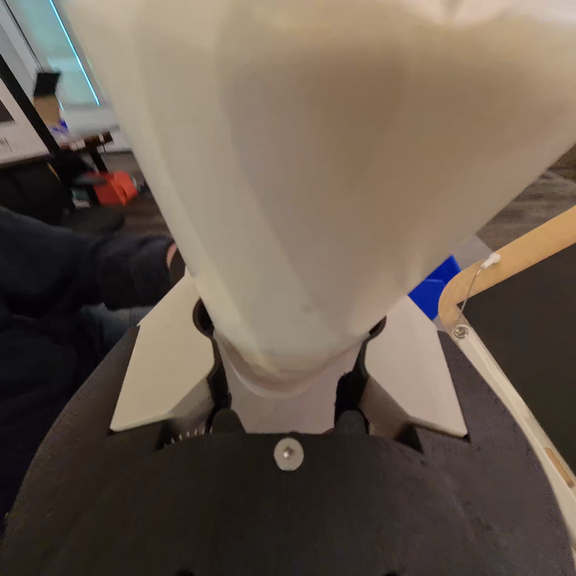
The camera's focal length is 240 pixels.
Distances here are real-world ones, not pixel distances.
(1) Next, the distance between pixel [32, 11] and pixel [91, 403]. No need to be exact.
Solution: around 659 cm
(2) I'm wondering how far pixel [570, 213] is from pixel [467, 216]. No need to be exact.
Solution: around 27 cm
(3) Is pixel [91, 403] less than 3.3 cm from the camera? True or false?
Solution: false
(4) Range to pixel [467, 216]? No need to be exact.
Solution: around 5 cm
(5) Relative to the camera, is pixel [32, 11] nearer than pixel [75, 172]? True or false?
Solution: false
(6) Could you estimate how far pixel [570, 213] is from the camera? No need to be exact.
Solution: around 21 cm
